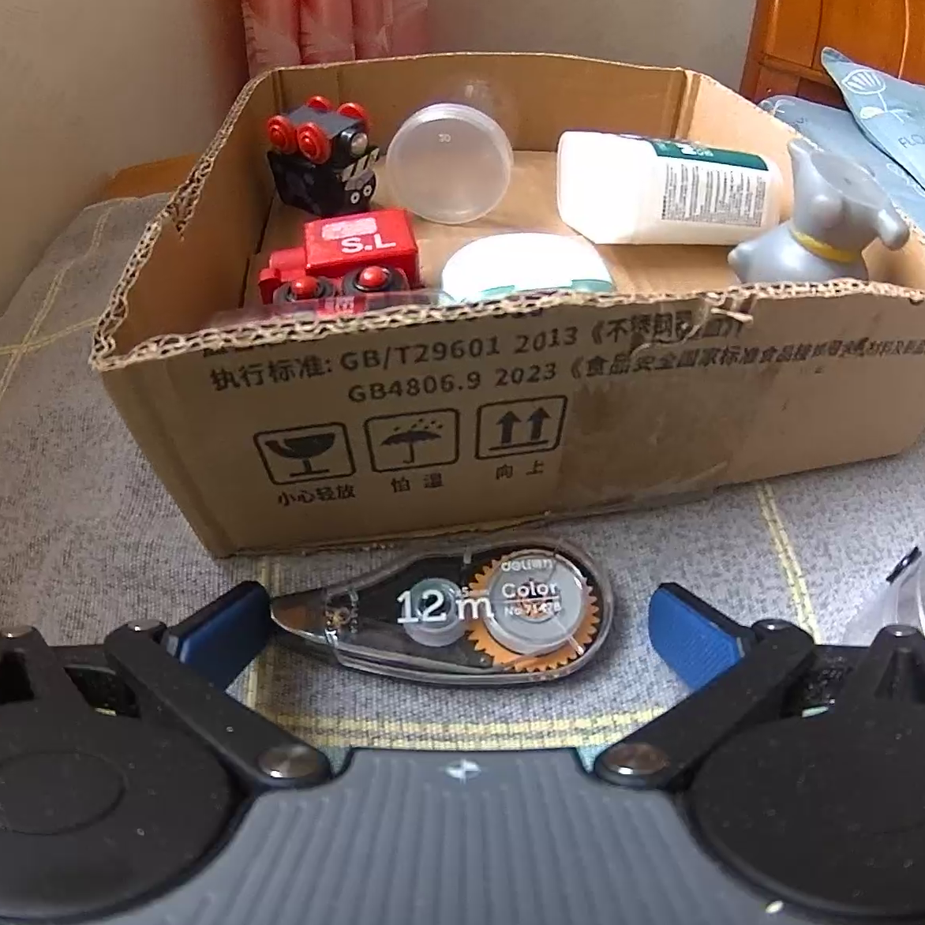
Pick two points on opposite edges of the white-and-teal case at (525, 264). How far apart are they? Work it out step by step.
True span: about 5.6 cm
Edges: (441, 271), (602, 258)
Apparent span = sqrt((602 - 441)^2 + (271 - 258)^2) = 162 px
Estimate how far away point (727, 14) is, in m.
0.965
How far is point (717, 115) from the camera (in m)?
0.273
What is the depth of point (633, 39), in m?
1.044
